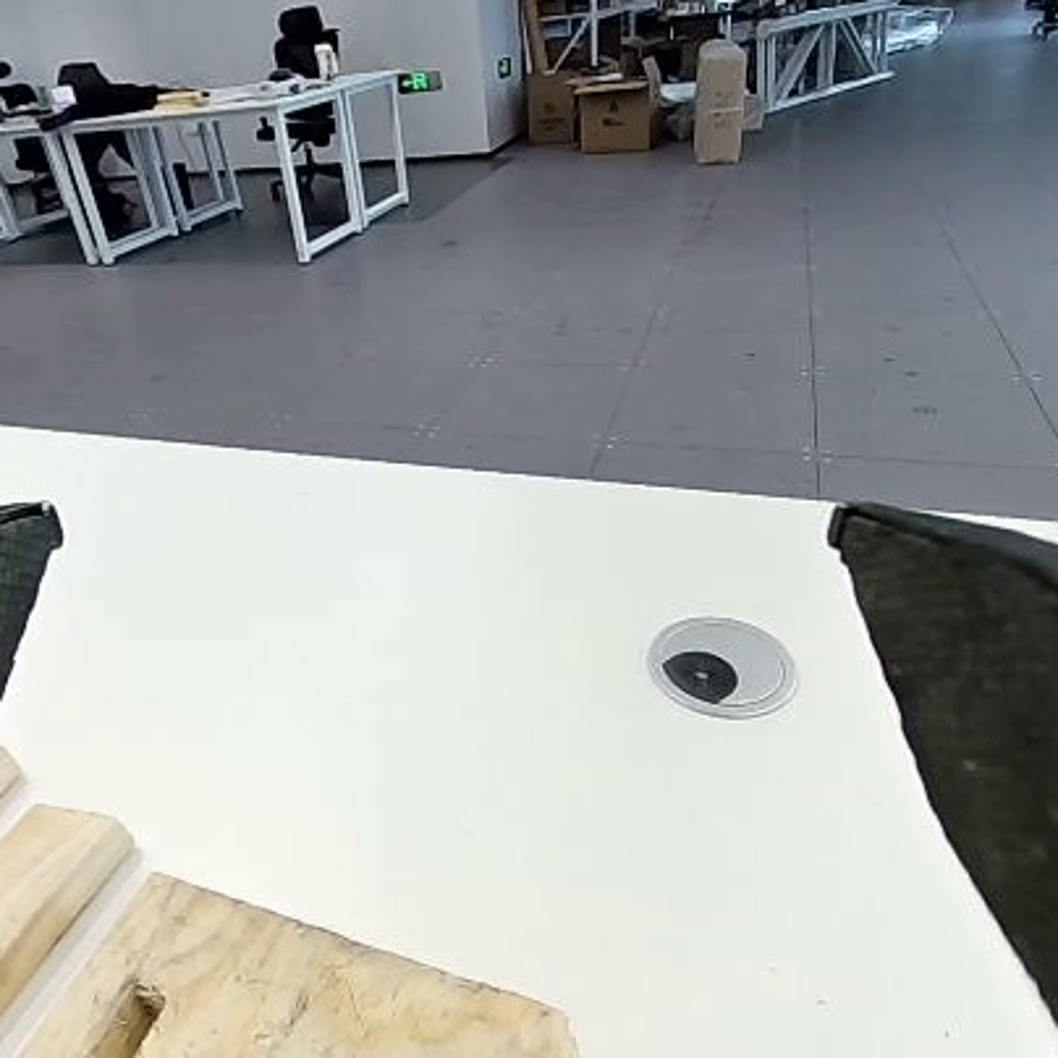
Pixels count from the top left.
1. Looking at the picture, what's the actual width of the round grommet in cm?
Something like 5.6 cm.
2. please estimate depth for the round grommet
(Unit: cm)
Its depth is about 33.2 cm.
